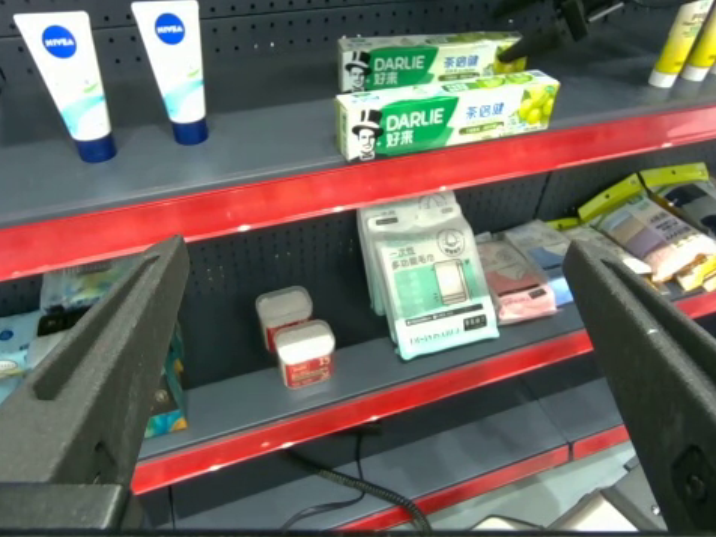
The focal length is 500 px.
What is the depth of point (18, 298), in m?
0.757
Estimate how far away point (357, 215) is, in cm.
84.9
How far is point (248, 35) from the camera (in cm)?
64.3
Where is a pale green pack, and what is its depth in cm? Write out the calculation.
Position in the image: (441, 318)
Edges: (415, 216), (449, 347)
Size in the image = √((449 - 415)² + (347 - 216)²) = 135 px
True size ≈ 22.4 cm
Distance = focal length · true size / size in the image = 500 · 22.4 / 135 = 83.0 cm
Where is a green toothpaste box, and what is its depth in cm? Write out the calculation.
Position in the image: (408, 119)
Edges: (444, 83), (452, 144)
Size in the image = √((452 - 444)² + (144 - 83)²) = 62 px
True size ≈ 5.7 cm
Distance = focal length · true size / size in the image = 500 · 5.7 / 62 = 46.0 cm
